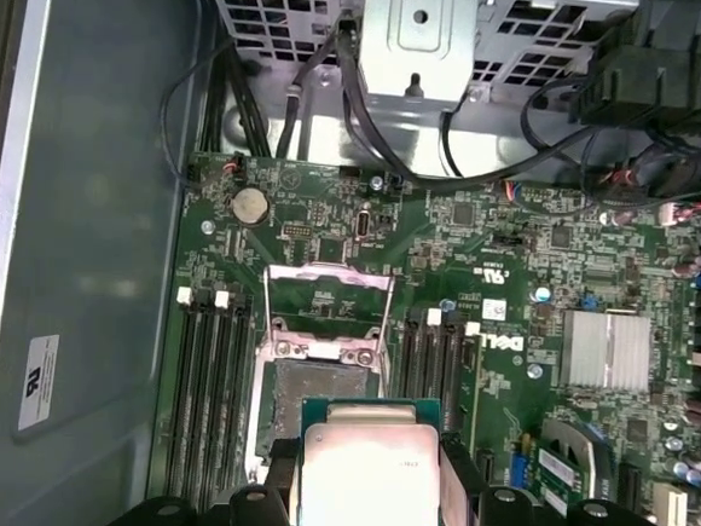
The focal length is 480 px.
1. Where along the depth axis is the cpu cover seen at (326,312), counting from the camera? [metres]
Approximately 0.274 m.
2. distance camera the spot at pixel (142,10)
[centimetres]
About 20.6 cm from the camera.
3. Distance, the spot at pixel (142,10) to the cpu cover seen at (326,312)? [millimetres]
Approximately 173 mm.
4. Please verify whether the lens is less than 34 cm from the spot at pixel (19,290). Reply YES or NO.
YES
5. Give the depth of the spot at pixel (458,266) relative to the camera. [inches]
Roughly 11.0 in from the viewpoint.
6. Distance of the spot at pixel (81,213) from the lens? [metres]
About 0.175 m.
